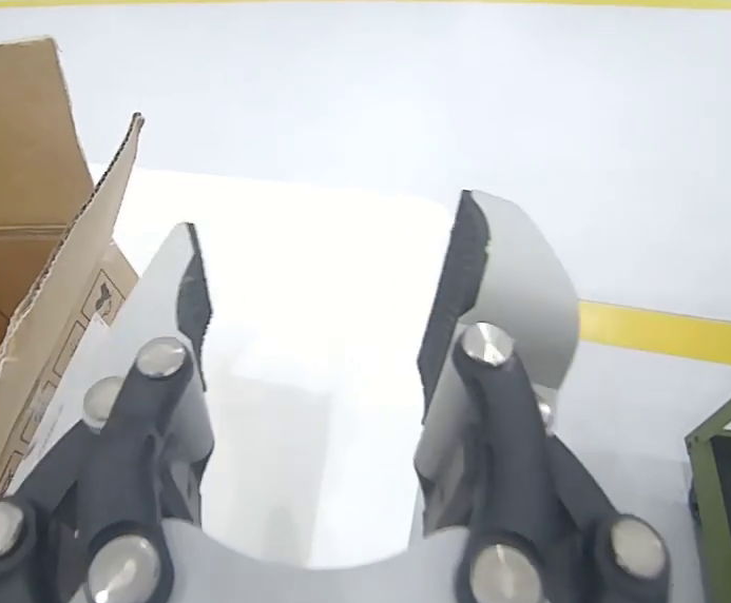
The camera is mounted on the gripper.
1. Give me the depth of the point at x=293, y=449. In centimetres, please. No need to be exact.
39 cm
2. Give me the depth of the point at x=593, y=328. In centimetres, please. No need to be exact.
112 cm
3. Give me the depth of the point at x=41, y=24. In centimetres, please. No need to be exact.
217 cm
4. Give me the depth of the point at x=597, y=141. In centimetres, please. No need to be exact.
143 cm
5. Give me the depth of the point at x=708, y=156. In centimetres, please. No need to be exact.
137 cm
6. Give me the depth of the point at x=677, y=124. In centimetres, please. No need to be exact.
144 cm
